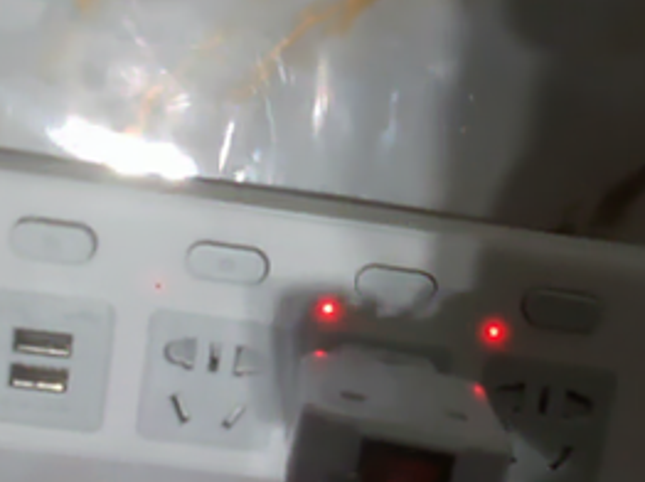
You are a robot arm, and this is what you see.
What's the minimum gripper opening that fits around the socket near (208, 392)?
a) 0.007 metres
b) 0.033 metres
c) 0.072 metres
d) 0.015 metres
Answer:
b
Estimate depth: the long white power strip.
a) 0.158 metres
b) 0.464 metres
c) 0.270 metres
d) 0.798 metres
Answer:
c
